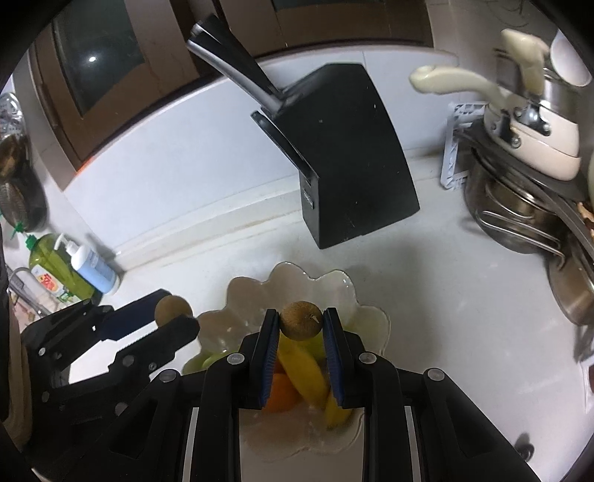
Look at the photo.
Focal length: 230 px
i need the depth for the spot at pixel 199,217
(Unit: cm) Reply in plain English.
In camera coordinates, the spot at pixel 199,217 has a depth of 37.2 cm.
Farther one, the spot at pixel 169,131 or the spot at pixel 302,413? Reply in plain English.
Between the spot at pixel 169,131 and the spot at pixel 302,413, the one lying at greater depth is the spot at pixel 169,131.
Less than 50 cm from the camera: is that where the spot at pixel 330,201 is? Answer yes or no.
yes
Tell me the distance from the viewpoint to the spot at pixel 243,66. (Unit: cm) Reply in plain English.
The spot at pixel 243,66 sits 14.0 cm from the camera.
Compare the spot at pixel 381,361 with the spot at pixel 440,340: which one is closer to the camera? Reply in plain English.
Weighing the spot at pixel 381,361 against the spot at pixel 440,340 for camera distance, the nearer is the spot at pixel 381,361.
